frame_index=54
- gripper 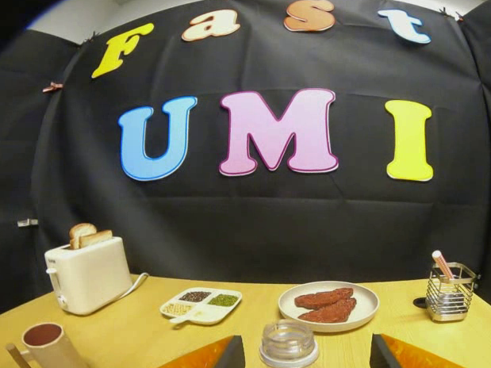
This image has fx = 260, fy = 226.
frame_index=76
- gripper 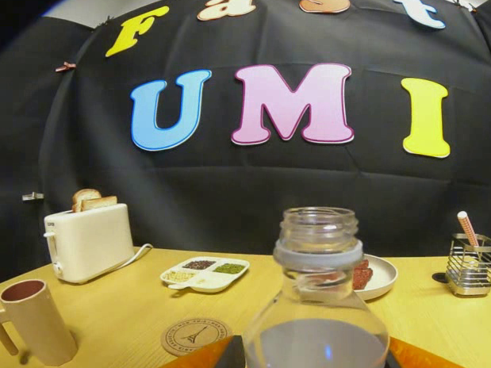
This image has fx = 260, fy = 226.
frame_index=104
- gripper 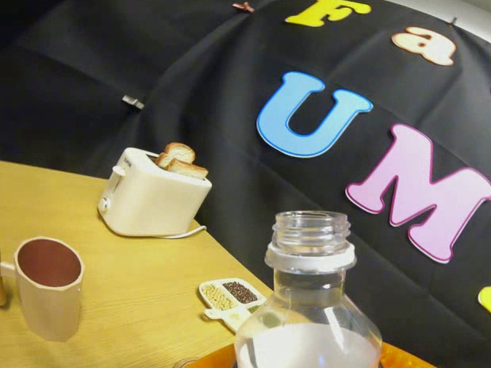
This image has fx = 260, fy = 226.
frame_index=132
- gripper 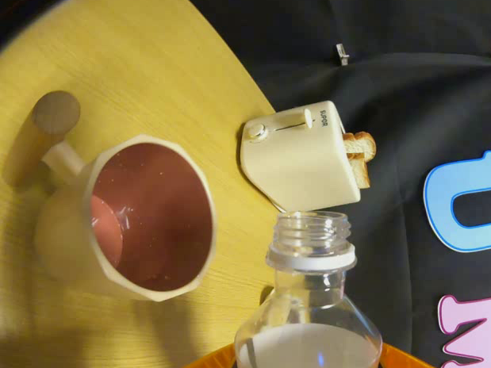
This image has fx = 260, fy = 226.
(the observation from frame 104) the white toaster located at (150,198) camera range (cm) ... 48.1
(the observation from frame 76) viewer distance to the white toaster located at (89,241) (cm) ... 48.3
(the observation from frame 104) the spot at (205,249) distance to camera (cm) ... 64.0
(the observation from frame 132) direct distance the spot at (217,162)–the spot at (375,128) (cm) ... 62.0
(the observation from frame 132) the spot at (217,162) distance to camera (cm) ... 37.7
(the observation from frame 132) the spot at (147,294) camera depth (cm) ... 9.1
